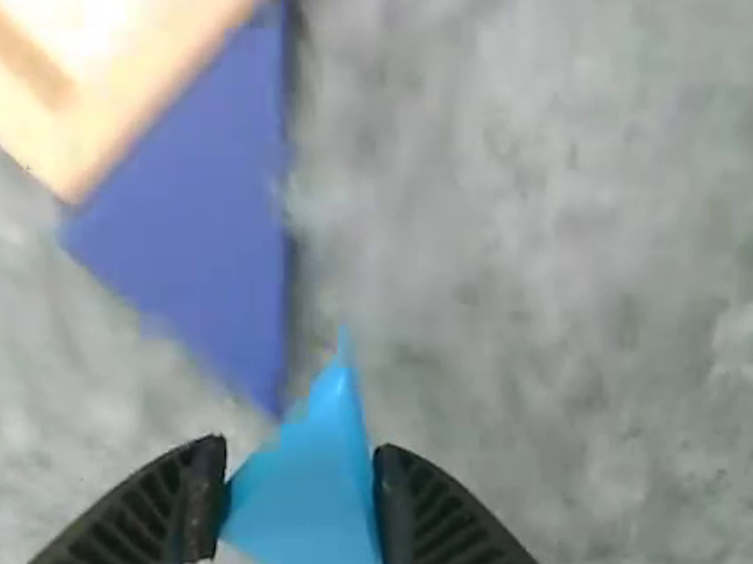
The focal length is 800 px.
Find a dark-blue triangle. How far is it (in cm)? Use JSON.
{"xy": [205, 243], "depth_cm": 12.3}
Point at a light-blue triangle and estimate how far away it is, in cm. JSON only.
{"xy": [311, 501], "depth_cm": 11.6}
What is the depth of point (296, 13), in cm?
11.7
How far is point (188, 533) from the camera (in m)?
0.11
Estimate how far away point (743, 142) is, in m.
0.13
